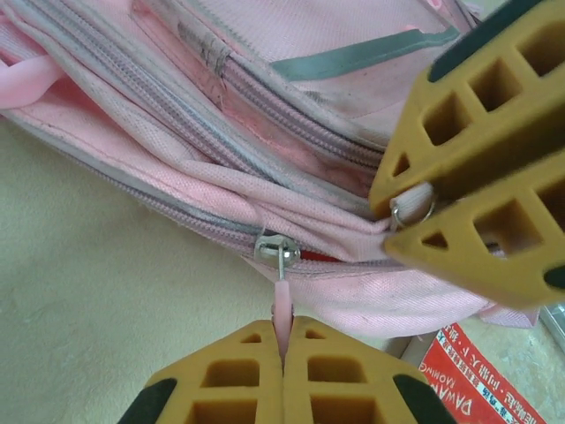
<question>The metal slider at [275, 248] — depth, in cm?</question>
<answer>Roughly 9.6 centimeters</answer>
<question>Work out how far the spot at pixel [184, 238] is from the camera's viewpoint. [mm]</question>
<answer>Roughly 186 millimeters</answer>
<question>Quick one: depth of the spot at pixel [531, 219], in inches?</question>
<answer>Roughly 2.6 inches</answer>
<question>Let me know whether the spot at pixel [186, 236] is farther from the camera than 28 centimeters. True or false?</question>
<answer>False</answer>
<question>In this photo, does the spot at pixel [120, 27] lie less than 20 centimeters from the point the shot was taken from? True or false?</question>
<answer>True</answer>
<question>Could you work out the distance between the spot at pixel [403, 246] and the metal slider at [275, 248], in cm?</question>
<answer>Roughly 3.3 centimeters</answer>
